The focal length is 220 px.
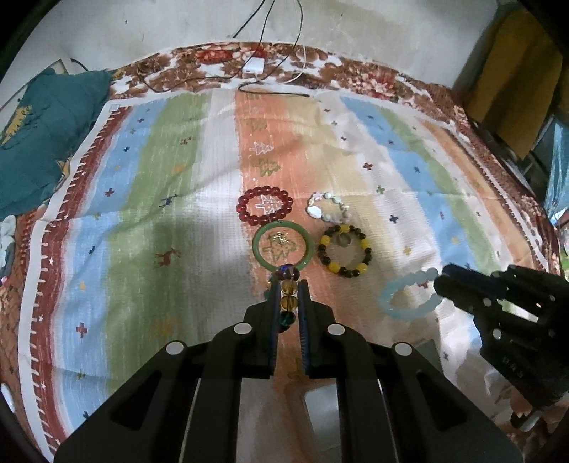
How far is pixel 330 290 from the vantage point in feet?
0.815

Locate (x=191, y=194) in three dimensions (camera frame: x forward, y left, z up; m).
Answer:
(0.279, 0.136, 0.057)

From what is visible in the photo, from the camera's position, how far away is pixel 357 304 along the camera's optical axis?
0.799ft

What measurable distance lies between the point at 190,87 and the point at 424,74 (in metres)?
1.152

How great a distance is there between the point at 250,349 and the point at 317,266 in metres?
0.198

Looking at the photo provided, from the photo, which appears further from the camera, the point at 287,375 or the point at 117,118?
the point at 117,118

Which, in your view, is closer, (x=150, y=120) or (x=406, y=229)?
(x=406, y=229)

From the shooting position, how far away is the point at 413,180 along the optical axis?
1.277 feet

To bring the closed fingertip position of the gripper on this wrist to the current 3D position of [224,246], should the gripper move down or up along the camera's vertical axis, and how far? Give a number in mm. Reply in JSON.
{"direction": "up", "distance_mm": 21}

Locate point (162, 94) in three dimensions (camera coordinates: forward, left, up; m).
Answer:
(0.449, 0.360, 0.401)

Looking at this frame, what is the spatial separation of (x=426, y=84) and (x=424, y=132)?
538mm

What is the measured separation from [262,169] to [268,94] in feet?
1.010

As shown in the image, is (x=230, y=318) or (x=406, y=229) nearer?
(x=230, y=318)

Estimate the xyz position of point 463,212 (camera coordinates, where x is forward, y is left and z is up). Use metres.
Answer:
(0.387, -0.408, 0.054)

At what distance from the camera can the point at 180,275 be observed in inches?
8.92

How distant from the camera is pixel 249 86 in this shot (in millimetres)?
508

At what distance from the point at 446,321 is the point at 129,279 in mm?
424

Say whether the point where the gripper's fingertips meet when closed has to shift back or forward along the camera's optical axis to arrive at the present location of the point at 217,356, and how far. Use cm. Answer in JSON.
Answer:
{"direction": "back", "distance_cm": 6.8}

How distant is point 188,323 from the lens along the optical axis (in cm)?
19.8

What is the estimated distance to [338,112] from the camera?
498mm

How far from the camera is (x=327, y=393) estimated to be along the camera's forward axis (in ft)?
0.425

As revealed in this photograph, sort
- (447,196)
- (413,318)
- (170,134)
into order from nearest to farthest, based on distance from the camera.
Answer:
(413,318) → (170,134) → (447,196)

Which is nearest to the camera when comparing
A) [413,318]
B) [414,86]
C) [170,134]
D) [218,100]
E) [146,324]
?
[146,324]

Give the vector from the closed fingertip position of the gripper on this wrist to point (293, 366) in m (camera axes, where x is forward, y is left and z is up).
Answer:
(0.063, -0.005, -0.098)

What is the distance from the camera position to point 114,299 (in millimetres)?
189

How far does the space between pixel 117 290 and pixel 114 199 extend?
0.511 feet

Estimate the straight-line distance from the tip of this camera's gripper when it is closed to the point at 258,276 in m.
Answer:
0.120
